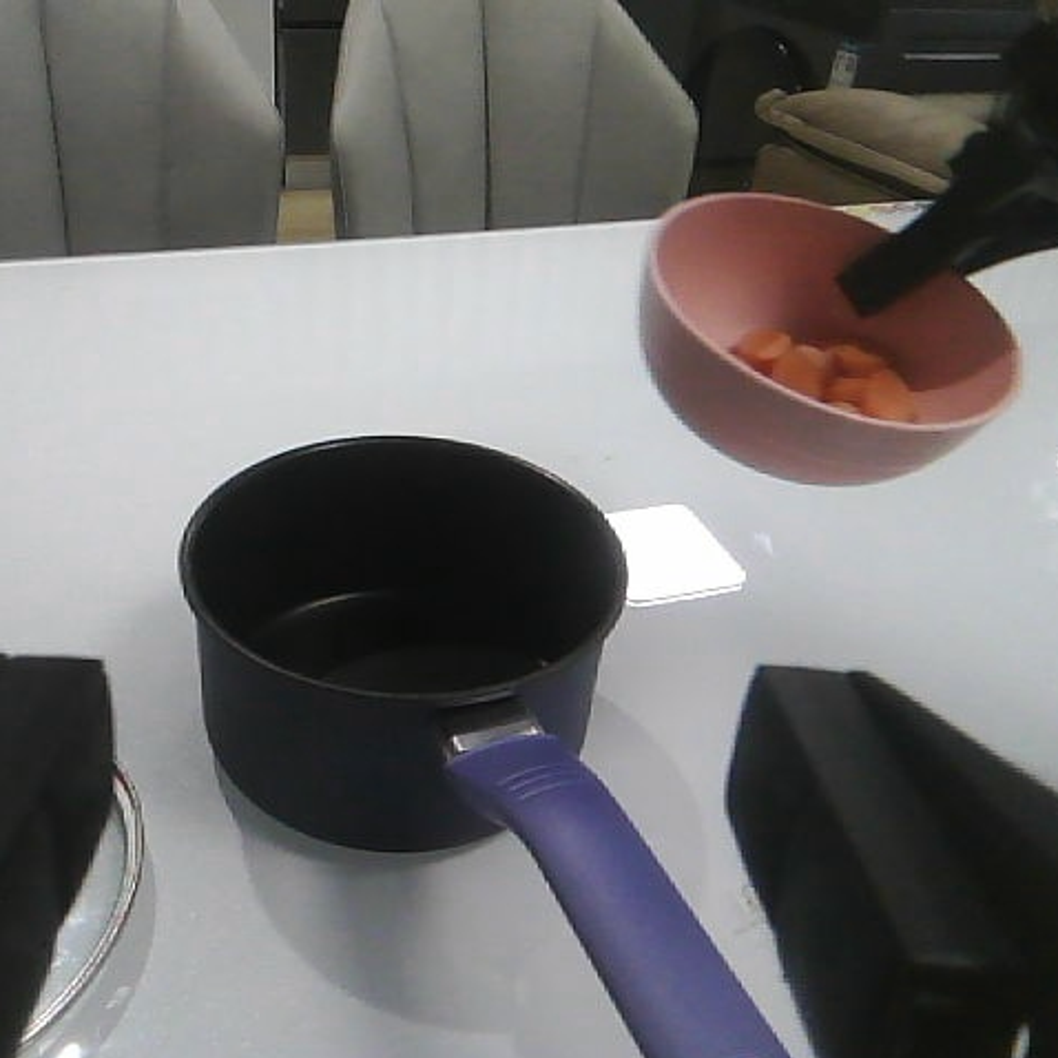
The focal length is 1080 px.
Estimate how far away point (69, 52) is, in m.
1.262
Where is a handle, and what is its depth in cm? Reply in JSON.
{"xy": [687, 1008], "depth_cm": 24.8}
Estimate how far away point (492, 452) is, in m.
0.467
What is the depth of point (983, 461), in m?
0.675
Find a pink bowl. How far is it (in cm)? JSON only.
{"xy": [744, 260], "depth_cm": 42.6}
